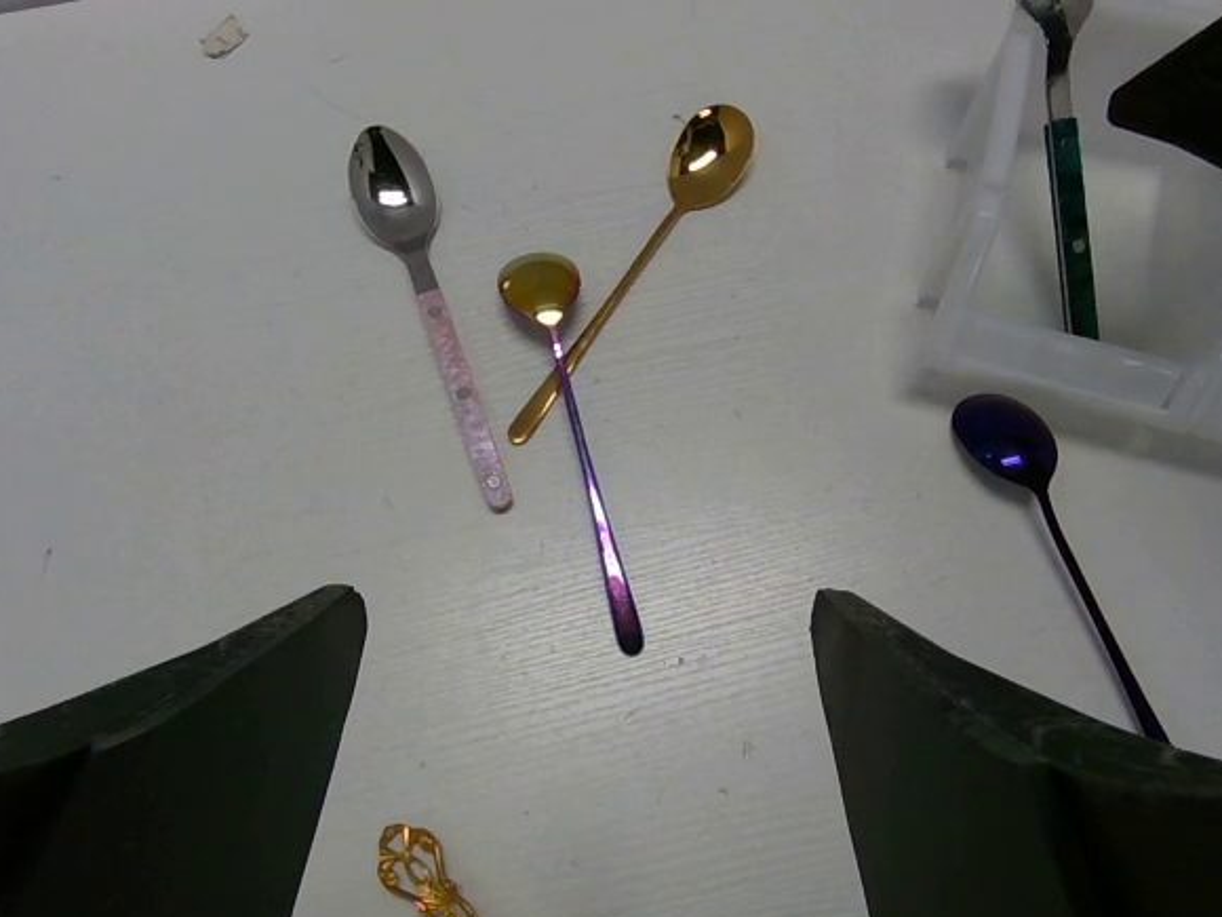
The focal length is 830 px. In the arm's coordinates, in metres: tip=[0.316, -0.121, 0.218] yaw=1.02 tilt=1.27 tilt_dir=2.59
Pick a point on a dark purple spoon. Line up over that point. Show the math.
Dark purple spoon: at (1001, 433)
Spot straight below the gripper: (595, 741)
Error right in the image ≈ 0.181 m
Error up in the image ≈ 0.132 m
Image right, in the arm's axes = (cos(yaw), sin(yaw)) = (cos(1.02), sin(1.02)) = (0.523, 0.852)
Image up, in the arm's axes = (-sin(yaw), cos(yaw)) = (-0.852, 0.523)
Move = error right · image right + error up · image up = 0.181 · (0.523, 0.852) + 0.132 · (-0.852, 0.523) = (-0.018, 0.223) m
New position = tip + move = (0.316, -0.121) + (-0.018, 0.223) = (0.298, 0.102) m
Length of the move = √((-0.018)² + 0.223²) = 0.224 m
Lined up before the move (within 0.02 m)? 0.224 ≥ 0.02, so no
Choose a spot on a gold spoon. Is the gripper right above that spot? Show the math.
Gold spoon: at (711, 152)
Spot straight below the gripper: (595, 741)
Error right in the image ≈ 0.054 m
Error up in the image ≈ 0.283 m
Image right, in the arm's axes = (cos(yaw), sin(yaw)) = (cos(1.02), sin(1.02)) = (0.523, 0.852)
Image up, in the arm's axes = (-sin(yaw), cos(yaw)) = (-0.852, 0.523)
Move = error right · image right + error up · image up = 0.054 · (0.523, 0.852) + 0.283 · (-0.852, 0.523) = (-0.213, 0.194) m
New position = tip + move = (0.316, -0.121) + (-0.213, 0.194) = (0.103, 0.073) m
Length of the move = √((-0.213)² + 0.194²) = 0.288 m
Lined up (within 0.02 m)? 0.288 ≥ 0.02, so no
